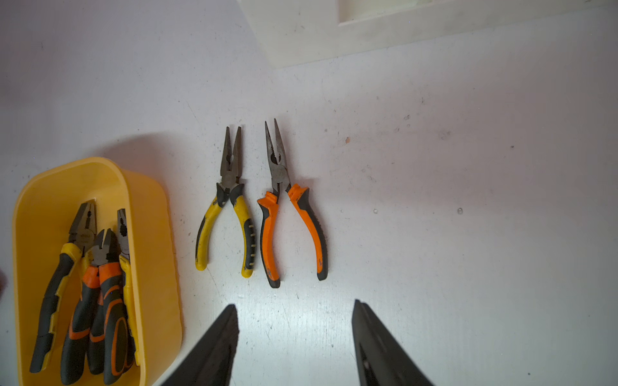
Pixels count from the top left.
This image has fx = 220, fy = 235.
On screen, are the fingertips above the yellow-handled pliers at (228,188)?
No
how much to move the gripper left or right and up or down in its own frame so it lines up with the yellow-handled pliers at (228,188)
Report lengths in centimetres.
Left by 8.7 centimetres / down by 2.1 centimetres
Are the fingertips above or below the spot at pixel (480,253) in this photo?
Below
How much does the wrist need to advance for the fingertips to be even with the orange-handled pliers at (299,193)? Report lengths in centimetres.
13.7 centimetres
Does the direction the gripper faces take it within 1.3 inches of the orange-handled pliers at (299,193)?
Yes
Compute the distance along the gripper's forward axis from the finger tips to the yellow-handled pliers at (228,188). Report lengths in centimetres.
16.6 centimetres
